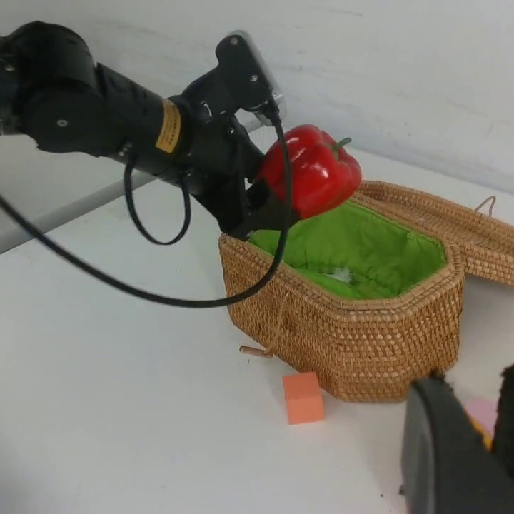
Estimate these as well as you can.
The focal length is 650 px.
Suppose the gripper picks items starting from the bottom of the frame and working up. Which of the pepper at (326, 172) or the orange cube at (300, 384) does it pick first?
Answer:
the orange cube
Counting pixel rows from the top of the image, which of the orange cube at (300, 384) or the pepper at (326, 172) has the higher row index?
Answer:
the orange cube
